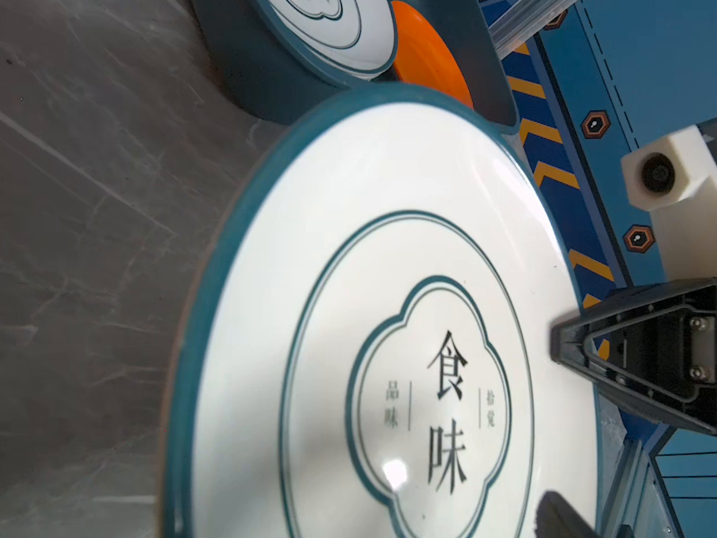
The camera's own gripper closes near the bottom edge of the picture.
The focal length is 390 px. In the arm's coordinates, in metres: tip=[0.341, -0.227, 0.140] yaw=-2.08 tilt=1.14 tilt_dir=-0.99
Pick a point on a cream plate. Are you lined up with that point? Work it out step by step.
Cream plate: at (379, 422)
Going straight down, the gripper lands at: (387, 518)
Error right in the picture: about -0.007 m
Error up in the picture: about 0.020 m
Picture right, in the arm's axes = (cos(yaw), sin(yaw)) = (cos(-2.08), sin(-2.08)) = (-0.487, -0.873)
Picture up, in the arm's axes = (-sin(yaw), cos(yaw)) = (0.873, -0.487)
Move = error right * picture right + error up * picture up = -0.007 * (-0.487, -0.873) + 0.020 * (0.873, -0.487) = (0.021, -0.004) m
Goal = tip + move = (0.341, -0.227) + (0.021, -0.004) = (0.362, -0.231) m
Length of the move = sqrt(0.021^2 + (-0.004)^2) = 0.021 m
Lined up (within 0.02 m)? 0.021 >= 0.02, so no
